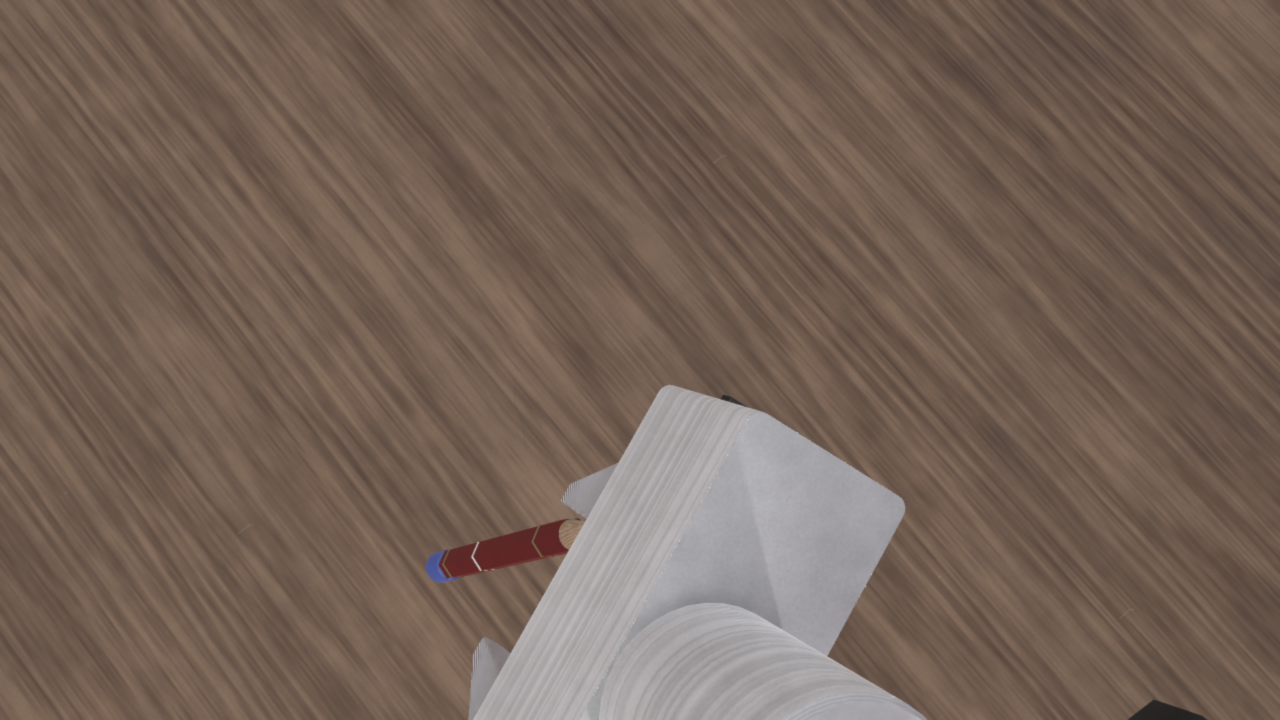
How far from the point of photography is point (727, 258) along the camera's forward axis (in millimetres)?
819

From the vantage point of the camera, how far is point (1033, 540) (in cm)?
78.1

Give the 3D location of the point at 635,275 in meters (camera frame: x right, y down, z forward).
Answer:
(-0.002, -0.045, 0.816)

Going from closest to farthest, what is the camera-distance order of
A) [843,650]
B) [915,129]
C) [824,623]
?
[824,623], [843,650], [915,129]

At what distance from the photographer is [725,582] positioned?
0.33 metres

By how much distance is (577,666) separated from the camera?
331 millimetres

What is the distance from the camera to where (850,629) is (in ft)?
2.53

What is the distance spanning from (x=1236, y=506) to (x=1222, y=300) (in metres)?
0.11

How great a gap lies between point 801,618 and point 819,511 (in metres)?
0.02

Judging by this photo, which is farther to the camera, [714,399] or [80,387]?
[80,387]

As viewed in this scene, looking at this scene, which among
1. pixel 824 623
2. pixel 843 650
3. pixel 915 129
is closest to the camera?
pixel 824 623

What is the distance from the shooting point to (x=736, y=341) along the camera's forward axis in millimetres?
807

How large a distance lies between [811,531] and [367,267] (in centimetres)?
52.6

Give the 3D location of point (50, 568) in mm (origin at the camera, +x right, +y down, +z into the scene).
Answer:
(-299, 106, 777)

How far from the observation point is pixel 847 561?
0.34 m

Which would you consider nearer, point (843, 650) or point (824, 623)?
point (824, 623)

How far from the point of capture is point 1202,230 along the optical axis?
824mm

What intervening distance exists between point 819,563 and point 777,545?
0.037 ft

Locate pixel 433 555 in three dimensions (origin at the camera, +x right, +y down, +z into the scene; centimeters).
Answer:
(-6.9, 6.5, 51.1)

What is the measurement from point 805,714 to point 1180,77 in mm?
682

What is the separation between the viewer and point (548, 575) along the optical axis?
77.6 cm

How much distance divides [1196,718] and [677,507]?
0.15m

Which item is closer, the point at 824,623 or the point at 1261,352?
the point at 824,623
